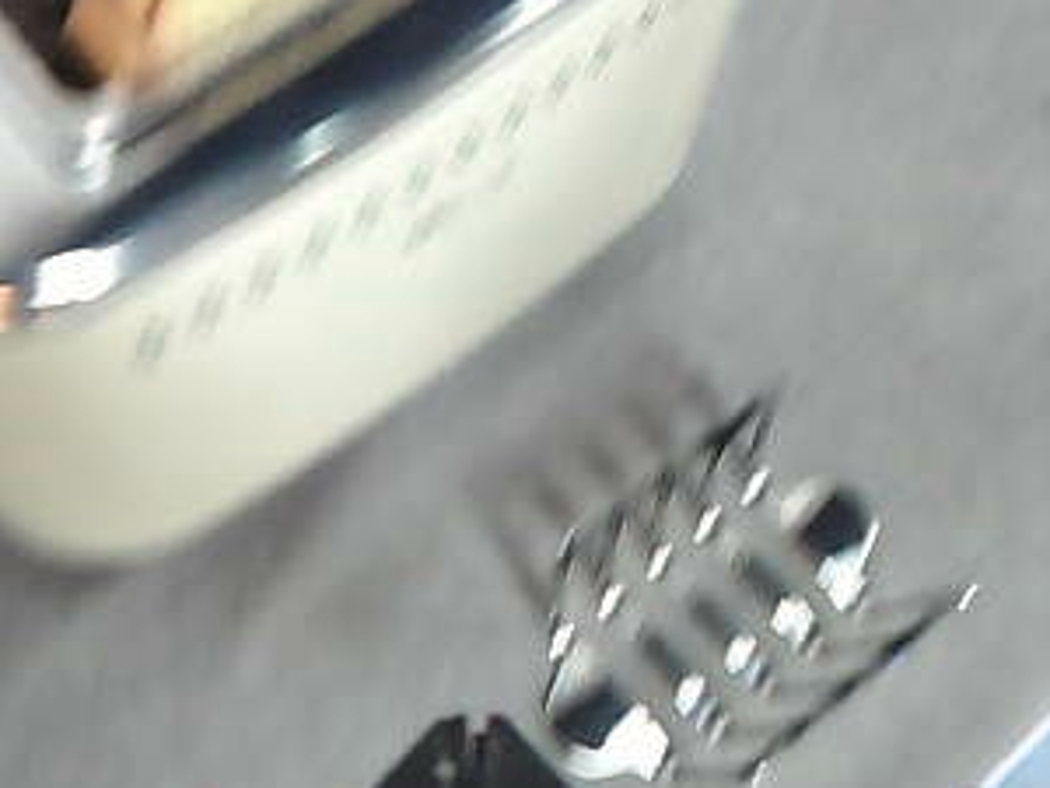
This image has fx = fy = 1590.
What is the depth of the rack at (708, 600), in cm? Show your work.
Actual size ≈ 8.5 cm
Edges: (614, 500), (810, 729)
Size in pixels = sqrt((810 - 614)^2 + (729 - 500)^2) = 301 px
Depth = focal length * actual size / size in pixels = 1590 * 8.5 / 301 = 44.9 cm
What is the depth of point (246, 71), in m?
0.297
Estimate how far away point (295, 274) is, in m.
0.329
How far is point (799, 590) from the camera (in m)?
0.461
